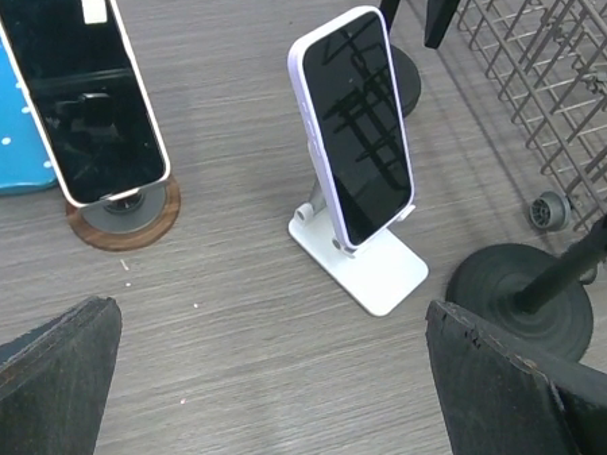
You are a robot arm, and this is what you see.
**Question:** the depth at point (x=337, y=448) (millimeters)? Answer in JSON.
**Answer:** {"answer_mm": 359}

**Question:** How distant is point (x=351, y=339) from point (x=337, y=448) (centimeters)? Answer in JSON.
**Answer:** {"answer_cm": 8}

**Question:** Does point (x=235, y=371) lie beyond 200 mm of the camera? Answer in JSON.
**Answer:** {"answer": true}

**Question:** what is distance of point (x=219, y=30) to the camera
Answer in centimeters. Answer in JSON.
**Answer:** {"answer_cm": 56}

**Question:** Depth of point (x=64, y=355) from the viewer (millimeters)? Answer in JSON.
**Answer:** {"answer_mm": 107}

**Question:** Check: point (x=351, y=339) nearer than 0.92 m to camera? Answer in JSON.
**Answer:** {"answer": true}

